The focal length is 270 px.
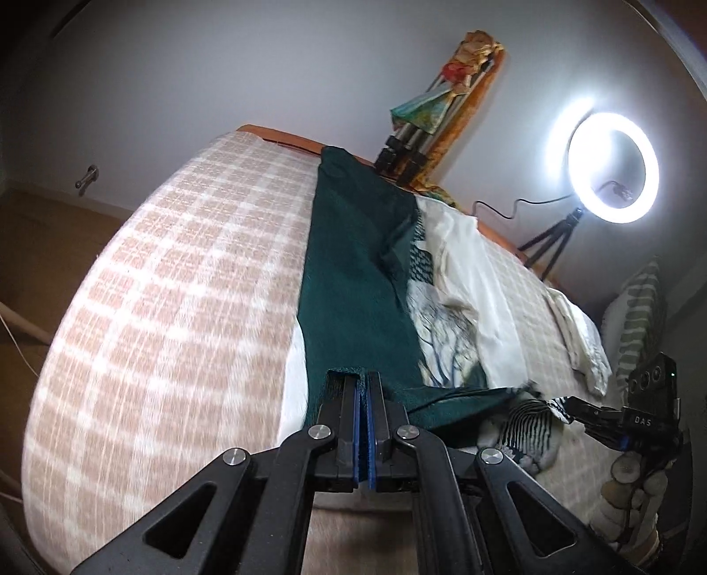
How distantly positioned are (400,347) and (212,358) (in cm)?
14.8

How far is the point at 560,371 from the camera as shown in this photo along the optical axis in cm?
34.4

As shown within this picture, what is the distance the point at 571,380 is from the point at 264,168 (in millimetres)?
603

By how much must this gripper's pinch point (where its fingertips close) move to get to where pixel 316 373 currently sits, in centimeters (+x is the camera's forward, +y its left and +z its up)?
(5.1, 2.6, -1.5)

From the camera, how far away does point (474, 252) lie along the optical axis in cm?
41.3

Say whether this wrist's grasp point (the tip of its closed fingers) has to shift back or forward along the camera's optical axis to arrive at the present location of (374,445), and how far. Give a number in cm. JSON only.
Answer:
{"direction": "back", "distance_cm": 5.6}

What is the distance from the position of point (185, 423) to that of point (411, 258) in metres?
0.282

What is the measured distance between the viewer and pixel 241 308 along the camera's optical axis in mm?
192

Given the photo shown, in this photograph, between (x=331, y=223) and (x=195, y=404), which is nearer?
(x=195, y=404)

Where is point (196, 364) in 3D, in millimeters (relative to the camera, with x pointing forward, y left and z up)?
(154, 104, -41)

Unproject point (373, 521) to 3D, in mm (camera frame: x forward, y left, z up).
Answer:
(135, -13, -146)

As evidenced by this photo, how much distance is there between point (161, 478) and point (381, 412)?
0.459ft

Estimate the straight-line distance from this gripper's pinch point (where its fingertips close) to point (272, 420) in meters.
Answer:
0.070

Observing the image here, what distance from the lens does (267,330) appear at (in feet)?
0.625

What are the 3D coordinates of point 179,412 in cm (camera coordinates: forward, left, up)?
(13.1, 10.8, -6.9)

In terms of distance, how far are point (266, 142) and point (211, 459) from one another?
43.3cm

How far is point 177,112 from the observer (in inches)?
14.10

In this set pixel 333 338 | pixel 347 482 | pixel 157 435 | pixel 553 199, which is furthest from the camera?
pixel 553 199

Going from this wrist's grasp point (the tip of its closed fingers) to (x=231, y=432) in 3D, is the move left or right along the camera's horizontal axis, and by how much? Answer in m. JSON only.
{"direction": "left", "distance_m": 0.075}

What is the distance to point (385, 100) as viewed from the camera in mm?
380

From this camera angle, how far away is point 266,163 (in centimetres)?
32.6

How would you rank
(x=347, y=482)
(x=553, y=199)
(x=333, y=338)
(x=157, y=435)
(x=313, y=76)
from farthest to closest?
(x=553, y=199) → (x=313, y=76) → (x=333, y=338) → (x=157, y=435) → (x=347, y=482)

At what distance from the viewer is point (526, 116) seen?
1.176 ft

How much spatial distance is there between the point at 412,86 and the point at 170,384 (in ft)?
1.749

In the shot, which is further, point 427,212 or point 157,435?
point 427,212

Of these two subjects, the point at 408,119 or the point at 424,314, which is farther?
the point at 408,119

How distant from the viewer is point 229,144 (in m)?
0.326
